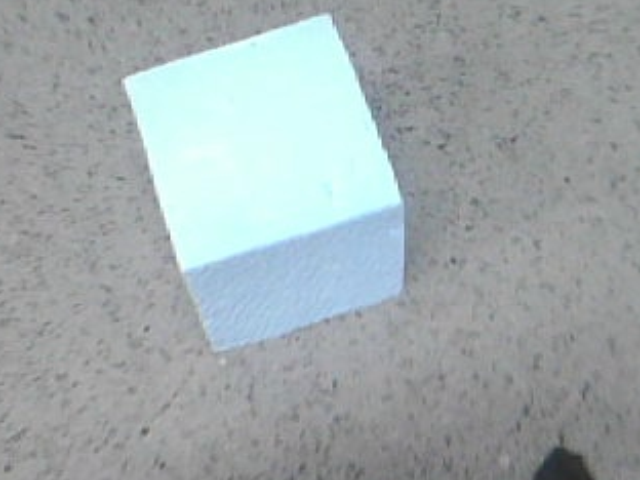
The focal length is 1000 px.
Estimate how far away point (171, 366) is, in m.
0.304
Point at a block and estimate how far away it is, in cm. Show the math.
Position in the image: (273, 179)
Edges: (231, 45), (318, 321)
Span in the image = √((318 − 231)² + (321 − 45)²) = 289 px
True span ≈ 8.1 cm
Depth = focal length × true span / span in the image = 1000 × 8.1 / 289 = 28.0 cm
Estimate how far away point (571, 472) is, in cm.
11.3
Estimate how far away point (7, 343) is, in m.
0.311
